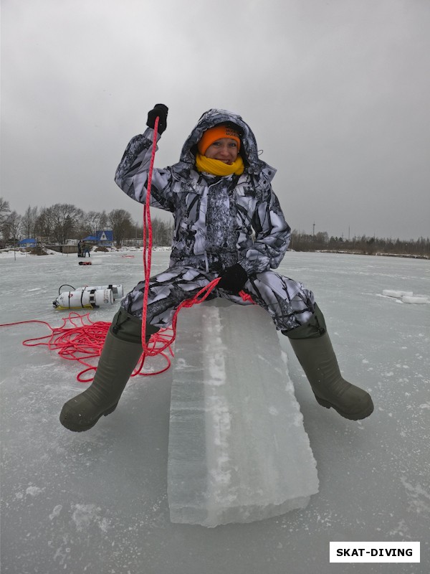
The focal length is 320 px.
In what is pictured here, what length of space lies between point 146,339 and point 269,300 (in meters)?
0.54

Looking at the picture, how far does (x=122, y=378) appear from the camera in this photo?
134 centimetres

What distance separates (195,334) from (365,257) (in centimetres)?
2493

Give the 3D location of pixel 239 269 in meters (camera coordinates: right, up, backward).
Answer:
(0.11, 0.08, -1.40)

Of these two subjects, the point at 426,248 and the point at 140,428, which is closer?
the point at 140,428

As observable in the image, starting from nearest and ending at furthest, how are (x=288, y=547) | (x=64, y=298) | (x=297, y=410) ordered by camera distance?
1. (x=288, y=547)
2. (x=297, y=410)
3. (x=64, y=298)

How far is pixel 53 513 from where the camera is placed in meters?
0.96

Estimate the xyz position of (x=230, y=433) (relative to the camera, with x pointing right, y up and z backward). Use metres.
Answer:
(0.05, -0.49, -1.08)

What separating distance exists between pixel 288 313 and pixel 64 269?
9.59 meters

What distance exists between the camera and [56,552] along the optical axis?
0.85 meters

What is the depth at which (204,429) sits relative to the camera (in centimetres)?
110

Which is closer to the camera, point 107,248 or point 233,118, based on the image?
point 233,118

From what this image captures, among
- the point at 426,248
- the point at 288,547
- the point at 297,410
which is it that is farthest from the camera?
the point at 426,248

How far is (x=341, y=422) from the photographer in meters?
1.41

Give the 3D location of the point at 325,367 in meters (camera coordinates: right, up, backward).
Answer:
(0.45, -0.33, -1.32)

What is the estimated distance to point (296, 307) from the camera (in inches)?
51.8

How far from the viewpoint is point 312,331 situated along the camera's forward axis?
131cm

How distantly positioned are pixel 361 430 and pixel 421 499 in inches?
13.9

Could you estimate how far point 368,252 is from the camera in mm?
37156

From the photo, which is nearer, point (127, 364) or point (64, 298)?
point (127, 364)

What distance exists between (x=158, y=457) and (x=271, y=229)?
114 cm

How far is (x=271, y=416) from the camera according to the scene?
112 centimetres

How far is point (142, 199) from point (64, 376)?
1.16 meters
